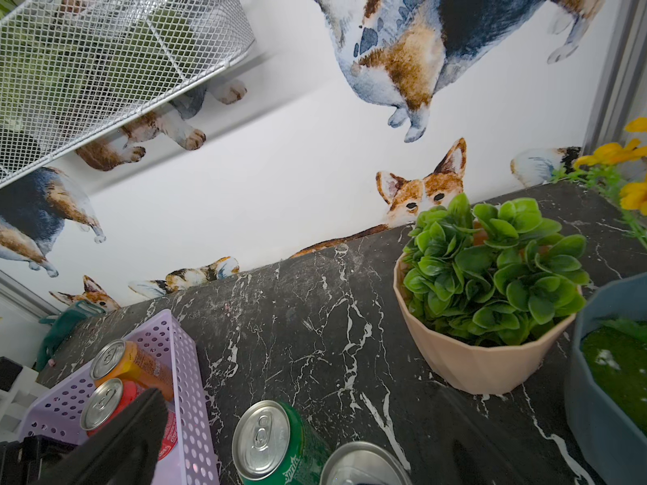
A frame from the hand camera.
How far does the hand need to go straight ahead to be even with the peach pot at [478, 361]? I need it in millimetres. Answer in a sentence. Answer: Counting only the direction the gripper points, the peach pot at [478, 361] is ahead of the jaw tips by 92 millimetres.
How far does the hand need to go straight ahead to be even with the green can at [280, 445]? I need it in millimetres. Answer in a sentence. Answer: Counting only the direction the gripper points, the green can at [280, 445] is ahead of the jaw tips by 69 millimetres.
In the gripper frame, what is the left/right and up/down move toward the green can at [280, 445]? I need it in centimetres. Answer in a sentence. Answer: Aligning the claw with the green can at [280, 445] in gripper coordinates takes 1.7 centimetres left and 14.9 centimetres down.
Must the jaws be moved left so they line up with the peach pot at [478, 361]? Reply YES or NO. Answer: NO
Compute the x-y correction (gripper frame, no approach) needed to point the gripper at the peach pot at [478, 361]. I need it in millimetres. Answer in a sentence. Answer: In the gripper's own frame, pointing the fingers straight at the peach pot at [478, 361] calls for a shift of 140 millimetres right and 84 millimetres down.
